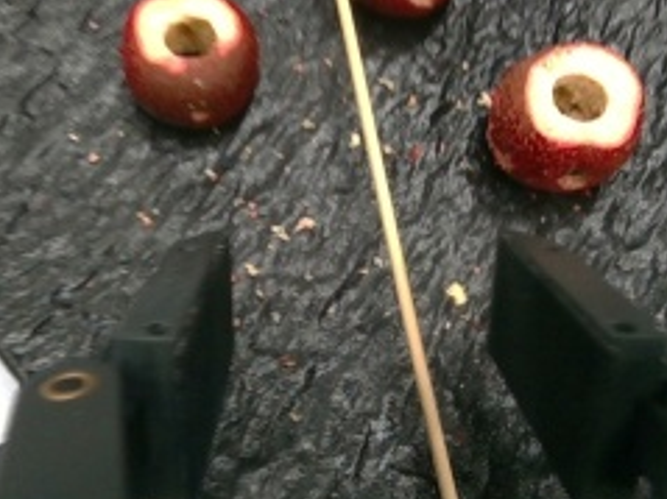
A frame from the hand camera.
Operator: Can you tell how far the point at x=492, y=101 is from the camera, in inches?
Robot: It's about 5.2 inches away.
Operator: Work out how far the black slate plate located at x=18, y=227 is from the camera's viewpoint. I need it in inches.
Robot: Looks like 4.6 inches.
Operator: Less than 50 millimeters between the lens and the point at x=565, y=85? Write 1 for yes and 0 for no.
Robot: 0
